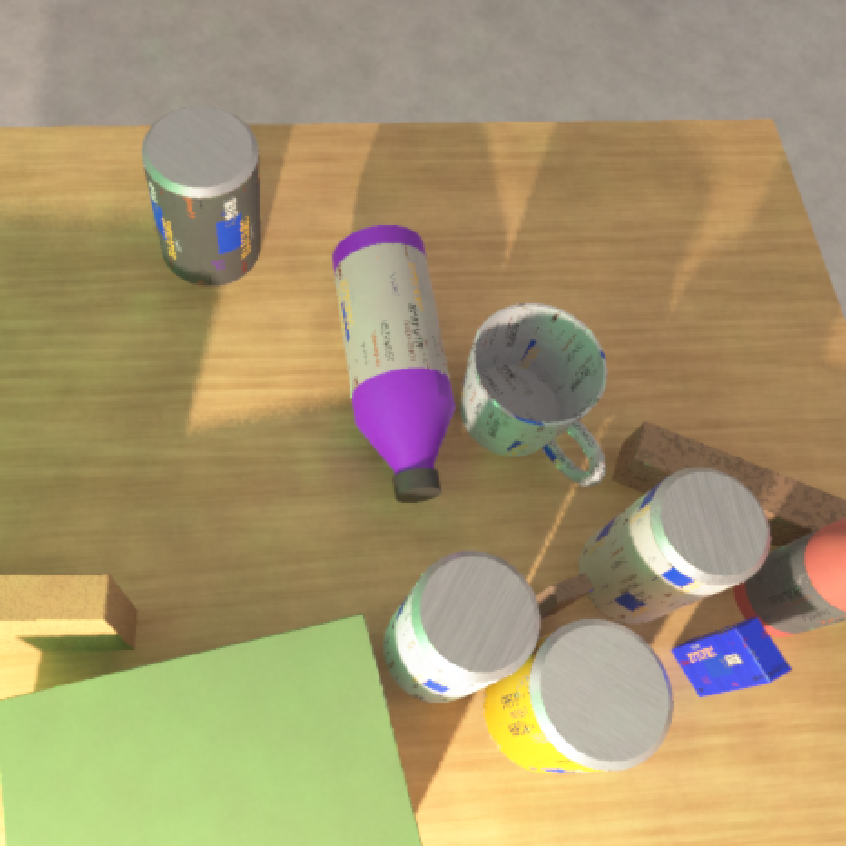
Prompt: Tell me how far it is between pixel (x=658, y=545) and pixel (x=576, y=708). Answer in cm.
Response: 10

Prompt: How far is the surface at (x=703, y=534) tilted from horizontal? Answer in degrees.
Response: 0

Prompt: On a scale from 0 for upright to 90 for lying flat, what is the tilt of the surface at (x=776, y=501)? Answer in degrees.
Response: 90

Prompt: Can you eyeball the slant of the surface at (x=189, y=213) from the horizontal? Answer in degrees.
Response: 90

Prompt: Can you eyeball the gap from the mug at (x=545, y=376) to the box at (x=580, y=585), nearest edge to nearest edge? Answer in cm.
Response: 7

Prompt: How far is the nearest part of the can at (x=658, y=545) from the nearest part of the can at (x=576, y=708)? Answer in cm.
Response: 4

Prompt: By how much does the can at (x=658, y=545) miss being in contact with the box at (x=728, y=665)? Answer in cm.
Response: 2

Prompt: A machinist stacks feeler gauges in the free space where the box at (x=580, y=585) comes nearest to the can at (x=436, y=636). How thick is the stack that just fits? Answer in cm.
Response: 3

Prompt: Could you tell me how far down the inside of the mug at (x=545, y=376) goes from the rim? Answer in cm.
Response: 7

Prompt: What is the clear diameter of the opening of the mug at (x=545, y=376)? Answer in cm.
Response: 8

